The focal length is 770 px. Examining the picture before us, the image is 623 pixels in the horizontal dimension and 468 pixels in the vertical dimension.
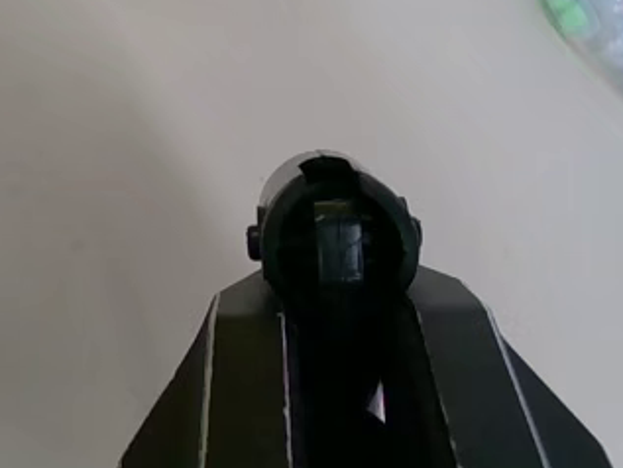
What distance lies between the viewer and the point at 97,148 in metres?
0.166

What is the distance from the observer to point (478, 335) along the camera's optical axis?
7.7cm

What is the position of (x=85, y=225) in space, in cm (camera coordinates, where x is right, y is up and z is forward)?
(-4.7, 0.2, 15.6)

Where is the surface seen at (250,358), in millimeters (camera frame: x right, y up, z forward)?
(-6, -12, 74)

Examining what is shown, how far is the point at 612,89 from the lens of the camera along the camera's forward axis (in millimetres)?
485

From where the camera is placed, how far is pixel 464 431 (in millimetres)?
66

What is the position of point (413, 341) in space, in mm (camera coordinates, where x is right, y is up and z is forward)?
(10, -10, 77)

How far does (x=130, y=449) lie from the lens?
0.216 ft

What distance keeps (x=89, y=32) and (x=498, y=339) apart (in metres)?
0.136

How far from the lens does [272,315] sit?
0.081 metres

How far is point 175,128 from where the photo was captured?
18.5 centimetres

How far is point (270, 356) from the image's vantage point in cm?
7.5

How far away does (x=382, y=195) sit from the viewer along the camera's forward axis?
0.280ft
